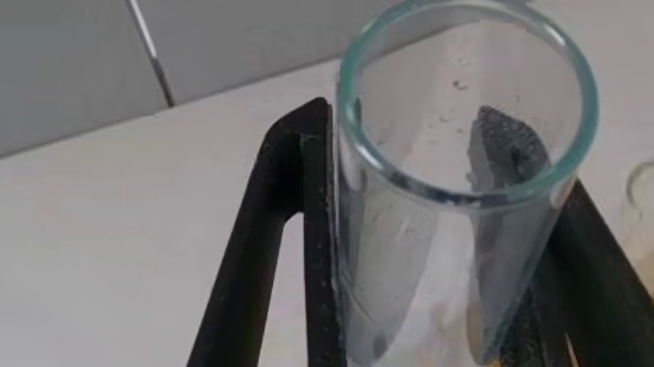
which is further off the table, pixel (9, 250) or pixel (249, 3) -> Pixel (249, 3)
